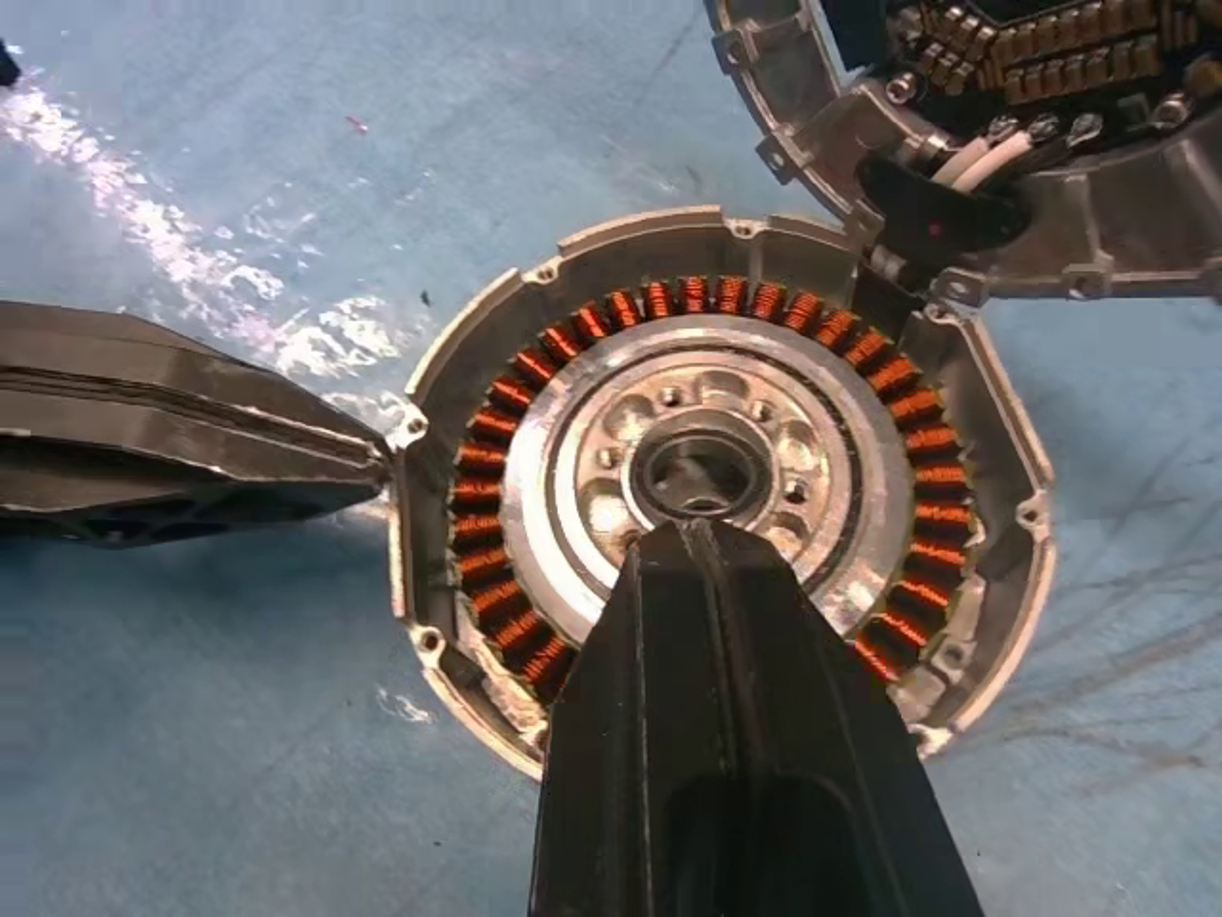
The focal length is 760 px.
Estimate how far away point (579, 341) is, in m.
0.127
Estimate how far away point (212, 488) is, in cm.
10.4
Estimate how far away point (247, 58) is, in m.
0.214
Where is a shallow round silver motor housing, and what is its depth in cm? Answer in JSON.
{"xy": [753, 421], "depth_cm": 11.5}
